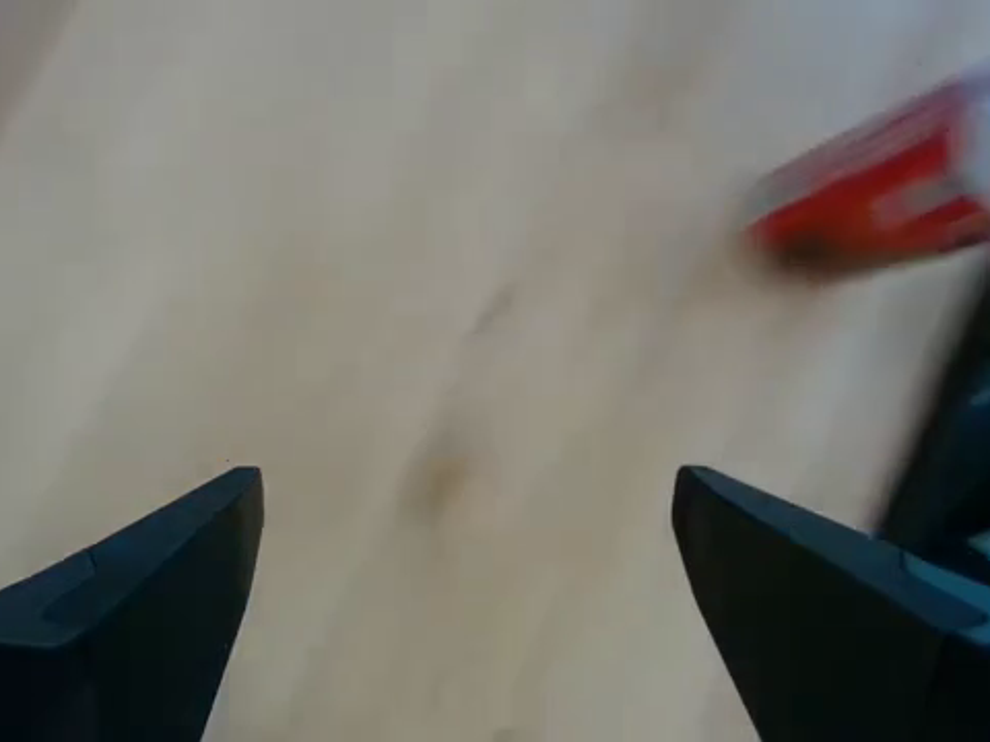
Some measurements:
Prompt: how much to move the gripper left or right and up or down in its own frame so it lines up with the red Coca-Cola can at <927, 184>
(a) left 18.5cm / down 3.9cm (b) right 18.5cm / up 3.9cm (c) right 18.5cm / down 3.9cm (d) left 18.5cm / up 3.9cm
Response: (b) right 18.5cm / up 3.9cm

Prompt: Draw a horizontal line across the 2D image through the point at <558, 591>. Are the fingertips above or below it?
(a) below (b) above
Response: (b) above

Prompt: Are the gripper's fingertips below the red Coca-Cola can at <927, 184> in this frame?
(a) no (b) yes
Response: (b) yes

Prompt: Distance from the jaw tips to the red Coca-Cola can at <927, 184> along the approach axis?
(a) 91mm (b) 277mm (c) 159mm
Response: (c) 159mm

